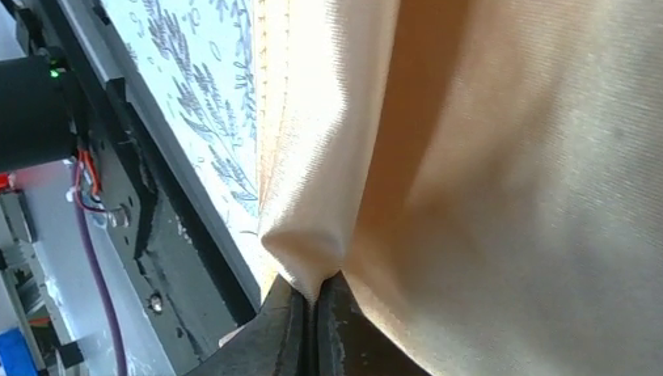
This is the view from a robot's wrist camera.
depth from camera for the spot at (497,180)
11.6 centimetres
Where along the depth axis is the spot at (152,105), counting from the camera?
27.6 centimetres
From where the camera is, is the spot at (447,358) the more distant one compared to the spot at (322,163)? Answer yes or no.
yes
What distance separates the spot at (582,307) from the camera?
10.8 centimetres
Depth reading at the spot at (492,165)?
11.6 centimetres
Please tell me the depth of the spot at (211,182) as seen from the camera.
23.0 centimetres
